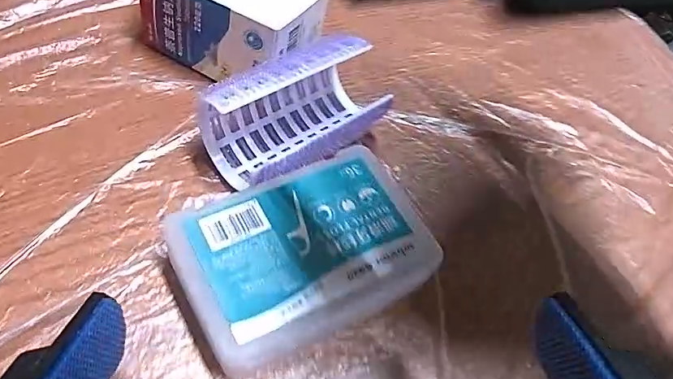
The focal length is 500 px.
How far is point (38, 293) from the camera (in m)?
0.16
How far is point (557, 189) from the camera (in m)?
0.23
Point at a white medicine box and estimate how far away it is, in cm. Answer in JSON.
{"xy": [235, 1], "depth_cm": 20.1}
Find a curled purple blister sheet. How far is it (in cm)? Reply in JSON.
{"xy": [291, 115], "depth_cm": 20.7}
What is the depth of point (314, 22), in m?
0.22
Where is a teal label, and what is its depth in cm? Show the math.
Pixel: (299, 261)
Endpoints: (277, 186), (330, 301)
Size in pixels = sqrt((330 - 277)^2 + (301 - 186)^2) = 127 px
Real size: about 4.2 cm
Distance from the camera = focal length * real size / size in pixels = 500 * 4.2 / 127 = 16.5 cm
